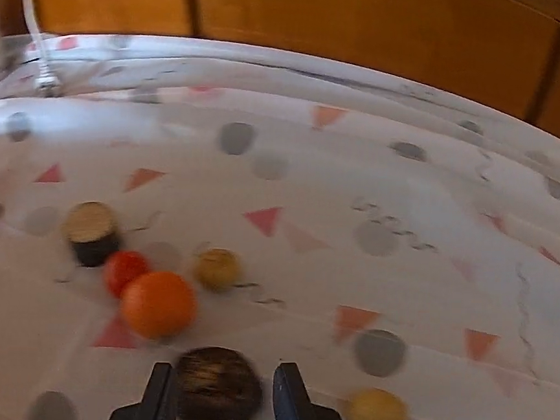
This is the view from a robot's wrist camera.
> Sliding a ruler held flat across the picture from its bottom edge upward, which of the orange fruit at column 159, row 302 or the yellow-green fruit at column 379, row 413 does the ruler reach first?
the yellow-green fruit
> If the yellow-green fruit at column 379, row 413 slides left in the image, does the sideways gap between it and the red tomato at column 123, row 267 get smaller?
yes
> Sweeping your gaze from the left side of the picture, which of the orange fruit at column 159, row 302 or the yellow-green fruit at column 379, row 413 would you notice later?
the yellow-green fruit
